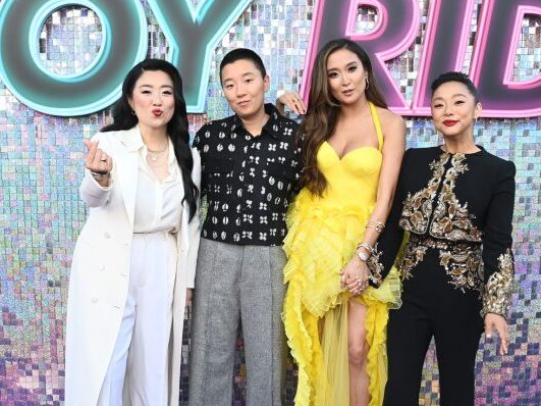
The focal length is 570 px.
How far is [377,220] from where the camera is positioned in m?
2.51

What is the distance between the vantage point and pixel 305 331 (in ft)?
8.77

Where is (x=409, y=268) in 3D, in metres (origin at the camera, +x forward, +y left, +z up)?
(2.53, -0.61, -0.29)

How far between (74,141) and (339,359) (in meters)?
1.86

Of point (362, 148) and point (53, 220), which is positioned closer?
point (362, 148)

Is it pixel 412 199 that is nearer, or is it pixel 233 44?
pixel 412 199

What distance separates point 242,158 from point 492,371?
2.01 meters

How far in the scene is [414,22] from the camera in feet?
10.4

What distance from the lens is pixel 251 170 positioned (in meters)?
2.68

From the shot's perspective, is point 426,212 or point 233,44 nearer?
point 426,212

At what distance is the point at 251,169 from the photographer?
2683 mm

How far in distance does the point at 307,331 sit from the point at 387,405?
49cm

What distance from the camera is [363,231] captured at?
101 inches

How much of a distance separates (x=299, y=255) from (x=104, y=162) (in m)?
0.96

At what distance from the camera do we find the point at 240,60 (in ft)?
8.57

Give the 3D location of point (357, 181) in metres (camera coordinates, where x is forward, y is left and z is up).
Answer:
(2.59, -0.39, 0.10)

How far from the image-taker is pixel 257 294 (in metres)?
2.72

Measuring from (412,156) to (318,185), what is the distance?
435mm

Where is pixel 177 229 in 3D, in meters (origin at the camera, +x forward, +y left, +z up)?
(2.76, 0.45, -0.13)

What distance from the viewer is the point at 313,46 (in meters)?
3.19

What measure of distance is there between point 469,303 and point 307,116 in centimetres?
110
